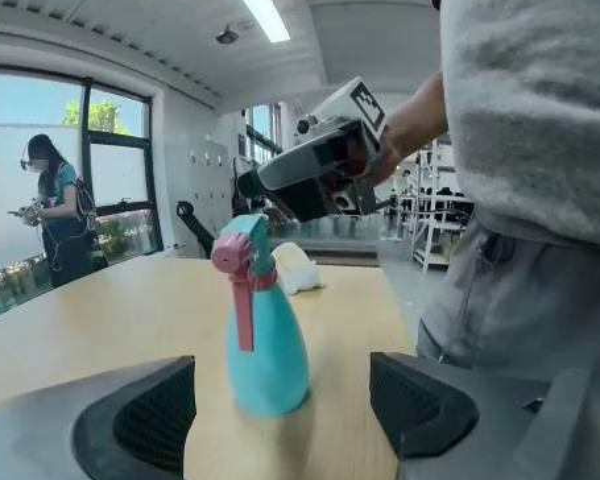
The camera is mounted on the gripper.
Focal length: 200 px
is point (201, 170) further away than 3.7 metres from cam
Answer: no
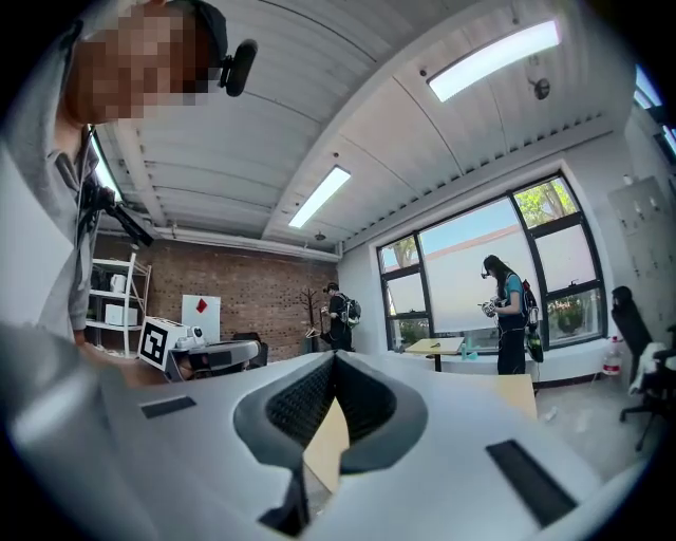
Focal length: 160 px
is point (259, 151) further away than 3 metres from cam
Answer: no
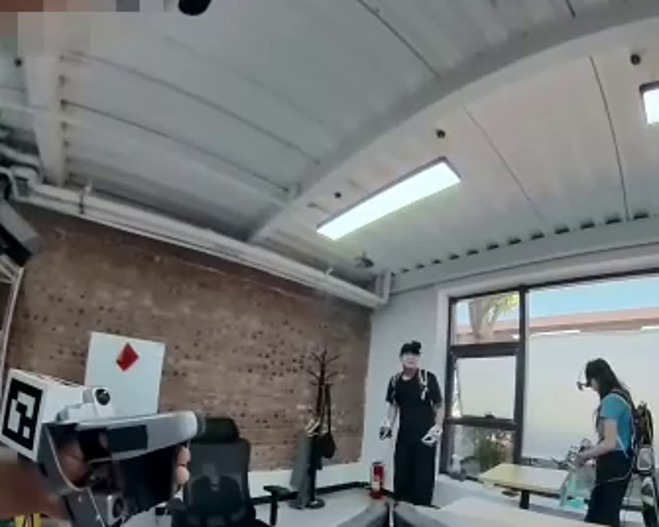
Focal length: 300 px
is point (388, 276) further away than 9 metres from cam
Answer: no
